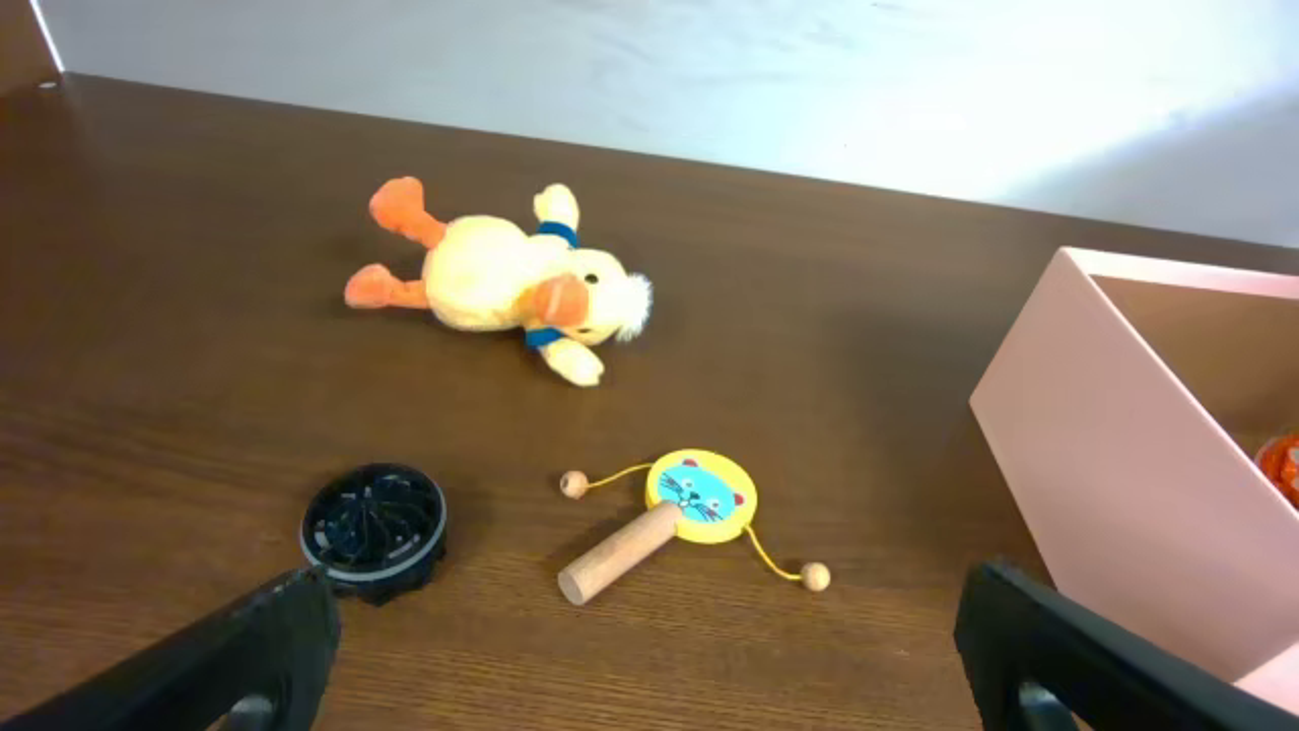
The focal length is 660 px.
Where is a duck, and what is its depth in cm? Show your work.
Location: (508, 281)
Endpoints: (373, 216), (649, 312)
Size in the image = √((649 − 373)² + (312 − 216)²) = 292 px
True size ≈ 15.3 cm
Distance = focal length × true size ÷ size in the image = 660 × 15.3 ÷ 292 = 34.6 cm
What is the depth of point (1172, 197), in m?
0.59
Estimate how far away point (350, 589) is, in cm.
23.1
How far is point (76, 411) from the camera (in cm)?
29.3
